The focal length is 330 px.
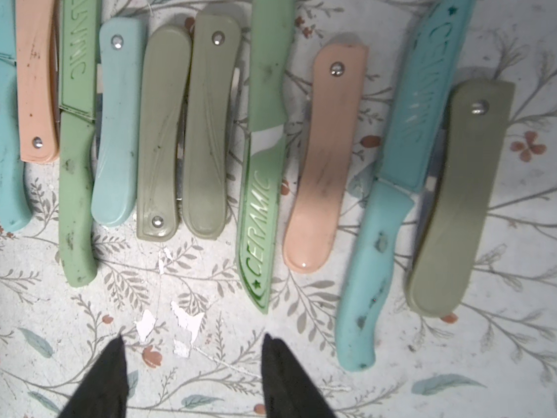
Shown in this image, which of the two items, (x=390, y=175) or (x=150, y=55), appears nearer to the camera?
(x=150, y=55)

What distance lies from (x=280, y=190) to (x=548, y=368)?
147mm

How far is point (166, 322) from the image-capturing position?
0.186m

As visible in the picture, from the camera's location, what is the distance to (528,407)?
204 millimetres

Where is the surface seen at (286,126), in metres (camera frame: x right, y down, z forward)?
(0.003, -0.038, 0.164)

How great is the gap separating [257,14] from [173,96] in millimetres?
51

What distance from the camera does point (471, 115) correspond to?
0.159 metres

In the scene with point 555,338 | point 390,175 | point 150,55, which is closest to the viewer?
point 150,55

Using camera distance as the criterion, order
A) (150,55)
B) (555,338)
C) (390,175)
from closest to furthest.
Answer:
(150,55), (390,175), (555,338)

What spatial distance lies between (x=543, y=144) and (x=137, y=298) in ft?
0.673

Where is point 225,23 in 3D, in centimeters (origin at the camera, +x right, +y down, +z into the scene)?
(-2.4, -7.8, 14.2)

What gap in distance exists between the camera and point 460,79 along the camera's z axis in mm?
163

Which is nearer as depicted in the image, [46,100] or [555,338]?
[46,100]

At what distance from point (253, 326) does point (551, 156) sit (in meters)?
0.154

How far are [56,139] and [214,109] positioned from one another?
8.5cm

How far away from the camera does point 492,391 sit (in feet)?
0.661

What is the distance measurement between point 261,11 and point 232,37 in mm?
16

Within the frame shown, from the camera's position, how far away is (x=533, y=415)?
0.205 metres

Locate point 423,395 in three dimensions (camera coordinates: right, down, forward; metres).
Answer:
(0.069, 0.087, 0.202)

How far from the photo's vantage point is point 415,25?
0.156 m

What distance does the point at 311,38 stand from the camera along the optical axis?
0.504 feet

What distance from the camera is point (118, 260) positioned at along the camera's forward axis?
176 millimetres
